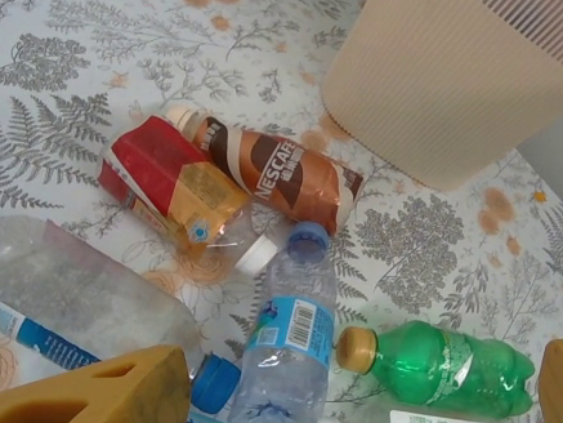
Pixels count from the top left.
**Question:** From the camera's view, which way would the green bottle at (x=443, y=369) have to be slid to move it away from the gripper, left or right?
**Answer:** right

**Question:** Sorting the image centre and the green bottle at (x=443, y=369) by x ascending, which comes first, the object or the centre?
**Answer:** the centre

**Question:** If a gradient fades the image to black at its top edge, which of the green bottle at (x=443, y=369) or the brown Nescafe bottle at (x=286, y=176) would be dimmed more?
**Answer:** the brown Nescafe bottle

